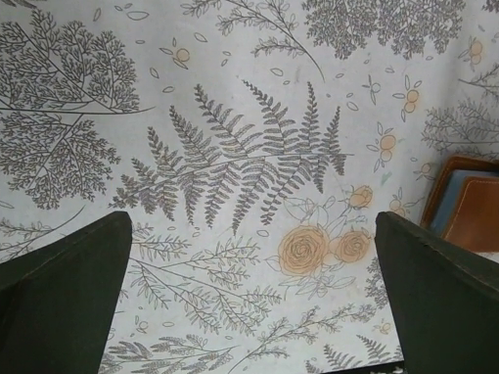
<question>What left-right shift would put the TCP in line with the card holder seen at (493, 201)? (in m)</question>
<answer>0.173 metres right</answer>
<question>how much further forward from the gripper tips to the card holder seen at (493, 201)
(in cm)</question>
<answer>9.4 centimetres</answer>
